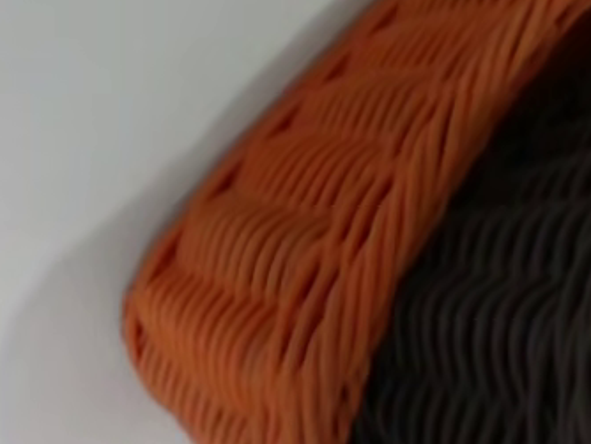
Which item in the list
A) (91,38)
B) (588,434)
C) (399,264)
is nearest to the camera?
(588,434)

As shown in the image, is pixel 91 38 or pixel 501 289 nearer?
pixel 501 289

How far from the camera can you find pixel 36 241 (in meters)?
0.253

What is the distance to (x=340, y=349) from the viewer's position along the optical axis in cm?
19.9

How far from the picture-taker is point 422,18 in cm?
27.6

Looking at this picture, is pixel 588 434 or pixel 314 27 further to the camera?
pixel 314 27

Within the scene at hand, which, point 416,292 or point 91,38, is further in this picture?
point 91,38

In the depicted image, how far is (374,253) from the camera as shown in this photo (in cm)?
20.6

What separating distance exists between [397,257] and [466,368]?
0.027m

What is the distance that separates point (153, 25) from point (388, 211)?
8.2cm

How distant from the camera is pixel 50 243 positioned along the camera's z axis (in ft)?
0.841

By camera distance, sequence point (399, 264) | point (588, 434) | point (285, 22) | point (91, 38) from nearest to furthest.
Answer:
point (588, 434), point (399, 264), point (91, 38), point (285, 22)

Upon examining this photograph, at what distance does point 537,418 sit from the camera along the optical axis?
0.578 ft

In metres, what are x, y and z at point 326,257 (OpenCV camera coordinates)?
(0.006, 0.007, 0.213)

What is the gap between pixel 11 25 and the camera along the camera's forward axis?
23.1 centimetres

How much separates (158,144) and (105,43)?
0.032 meters

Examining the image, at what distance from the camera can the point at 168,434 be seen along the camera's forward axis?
0.306 metres

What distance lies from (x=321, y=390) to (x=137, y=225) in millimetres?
94

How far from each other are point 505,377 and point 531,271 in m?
0.021

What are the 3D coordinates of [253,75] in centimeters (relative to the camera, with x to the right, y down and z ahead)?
(-1.1, -3.9, 28.6)

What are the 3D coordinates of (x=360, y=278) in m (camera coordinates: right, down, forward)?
(0.012, 0.011, 0.205)

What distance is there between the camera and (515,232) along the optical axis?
205 mm

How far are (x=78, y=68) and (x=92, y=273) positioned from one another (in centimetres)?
5.2
